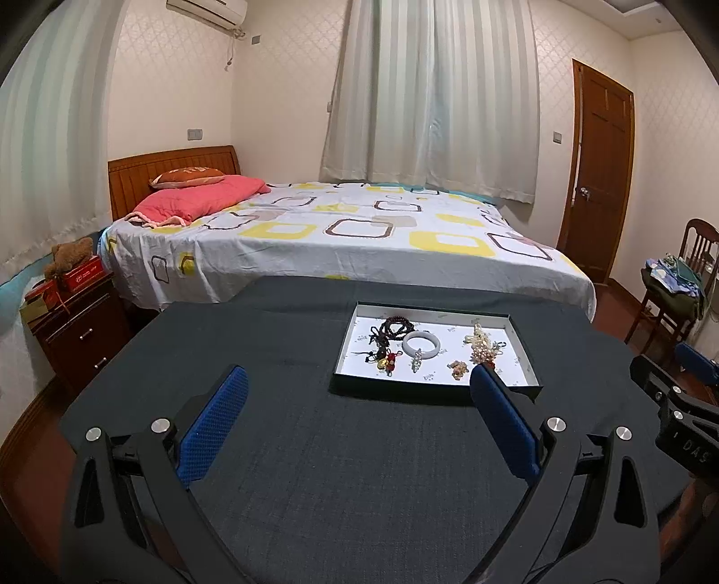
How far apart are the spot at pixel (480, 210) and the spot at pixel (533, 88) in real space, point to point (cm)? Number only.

123.6

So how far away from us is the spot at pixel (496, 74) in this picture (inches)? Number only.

54.7

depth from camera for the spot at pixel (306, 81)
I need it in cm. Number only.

170.6

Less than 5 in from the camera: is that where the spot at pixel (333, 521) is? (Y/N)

N.

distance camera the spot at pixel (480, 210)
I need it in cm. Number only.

148.3

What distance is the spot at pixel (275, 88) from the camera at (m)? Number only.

1.749

